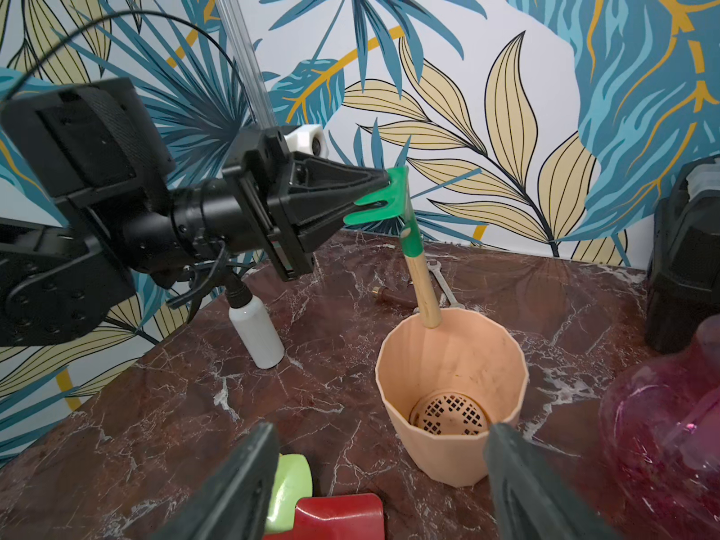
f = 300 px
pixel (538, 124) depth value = 47.9 centimeters
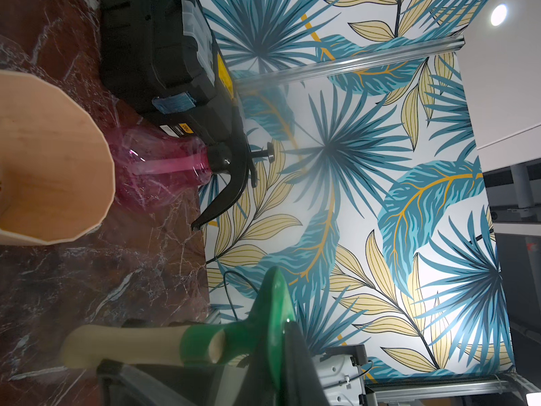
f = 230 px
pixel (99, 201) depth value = 26.2 centimeters
